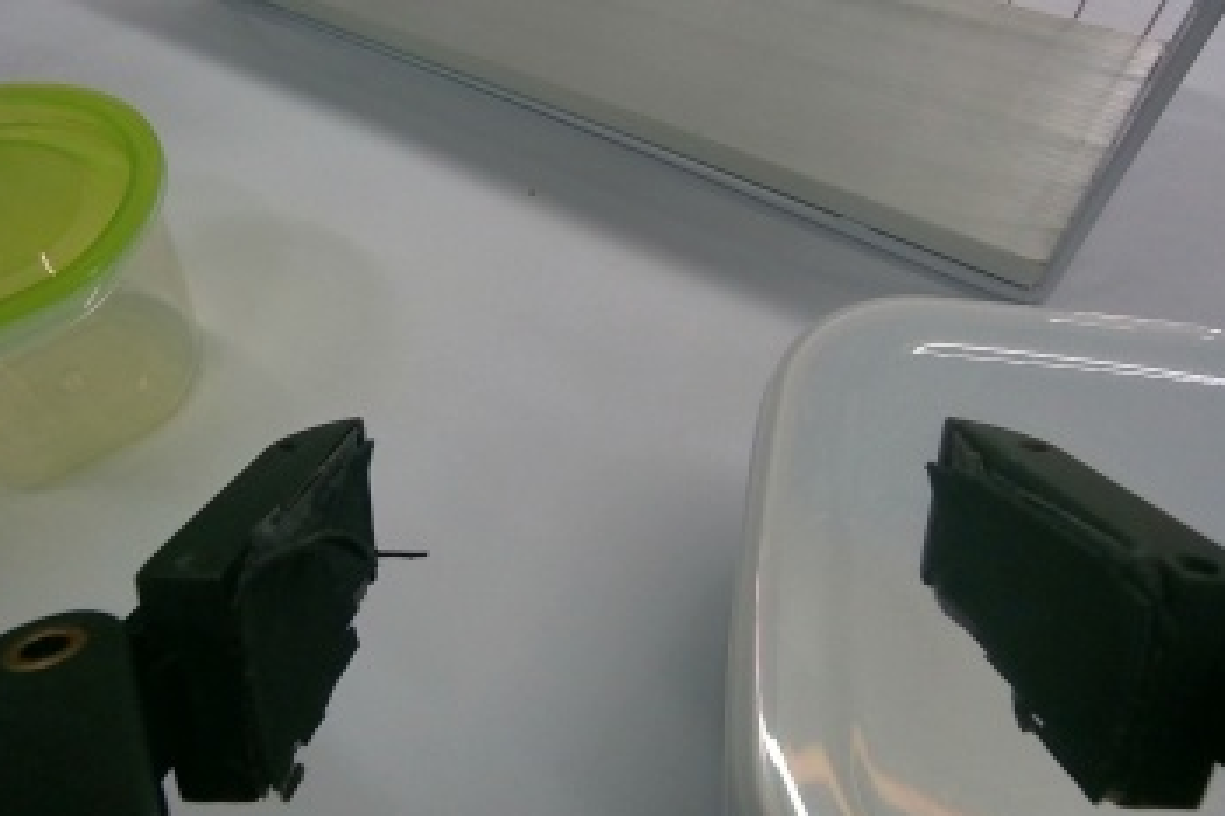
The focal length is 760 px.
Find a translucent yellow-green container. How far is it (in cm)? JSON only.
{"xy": [19, 334], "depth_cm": 15.5}
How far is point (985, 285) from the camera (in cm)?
23.0
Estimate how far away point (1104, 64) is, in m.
0.280
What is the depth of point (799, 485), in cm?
19.1
